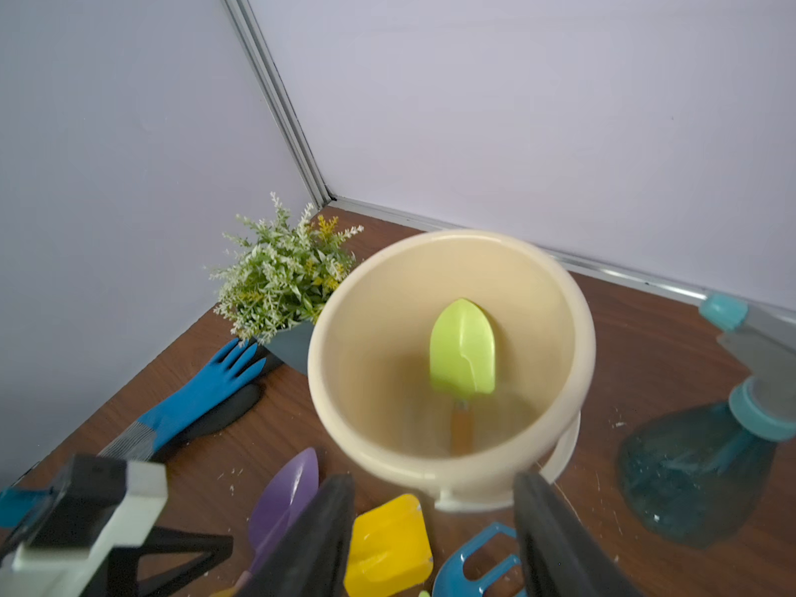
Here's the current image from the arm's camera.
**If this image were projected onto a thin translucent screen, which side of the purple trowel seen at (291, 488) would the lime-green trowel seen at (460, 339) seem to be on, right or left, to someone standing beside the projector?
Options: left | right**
right

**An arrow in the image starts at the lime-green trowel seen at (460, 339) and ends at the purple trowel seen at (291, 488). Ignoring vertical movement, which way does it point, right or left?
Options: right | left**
left

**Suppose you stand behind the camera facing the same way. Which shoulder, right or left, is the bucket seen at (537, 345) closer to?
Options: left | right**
right

